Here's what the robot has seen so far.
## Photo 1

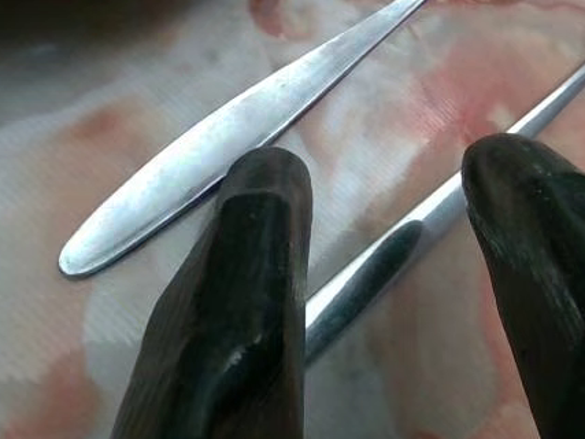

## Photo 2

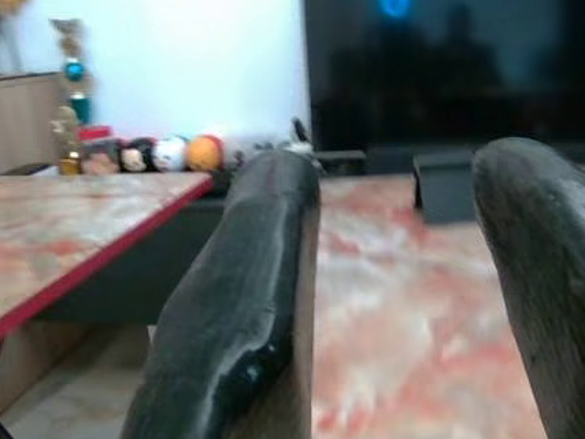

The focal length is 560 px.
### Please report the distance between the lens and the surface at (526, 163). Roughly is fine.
3in, roughly.

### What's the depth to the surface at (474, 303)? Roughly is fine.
The camera is 18in from the surface at (474, 303).

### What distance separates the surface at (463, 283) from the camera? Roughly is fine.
Roughly 20in.

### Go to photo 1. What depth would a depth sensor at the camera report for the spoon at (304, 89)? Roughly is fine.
The spoon at (304, 89) sits about 5in away.

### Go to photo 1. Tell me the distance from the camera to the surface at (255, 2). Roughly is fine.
Roughly 5in.

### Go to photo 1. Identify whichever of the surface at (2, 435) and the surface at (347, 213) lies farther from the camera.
Looks like the surface at (347, 213).

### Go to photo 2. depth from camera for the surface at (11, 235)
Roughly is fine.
30in, roughly.

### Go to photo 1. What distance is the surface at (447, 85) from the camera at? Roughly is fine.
Somewhere near 6in.

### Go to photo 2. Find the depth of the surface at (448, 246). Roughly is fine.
Somewhere near 23in.

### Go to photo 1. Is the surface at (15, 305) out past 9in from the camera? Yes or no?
no

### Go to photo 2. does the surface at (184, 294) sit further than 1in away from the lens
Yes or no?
yes

